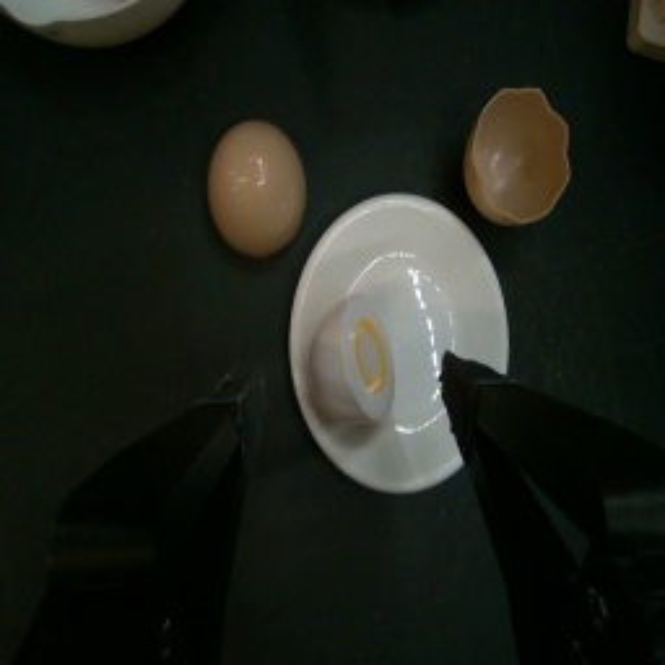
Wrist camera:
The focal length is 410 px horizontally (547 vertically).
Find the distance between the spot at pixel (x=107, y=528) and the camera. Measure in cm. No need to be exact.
roughly 7 centimetres

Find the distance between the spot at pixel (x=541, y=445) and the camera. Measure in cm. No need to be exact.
roughly 9 centimetres

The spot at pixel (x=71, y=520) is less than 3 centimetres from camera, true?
no

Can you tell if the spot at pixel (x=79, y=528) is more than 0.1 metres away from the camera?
no

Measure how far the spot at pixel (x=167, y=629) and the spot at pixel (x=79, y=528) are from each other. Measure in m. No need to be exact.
roughly 0.02 metres

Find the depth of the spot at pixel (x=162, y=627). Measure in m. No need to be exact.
roughly 0.07 metres

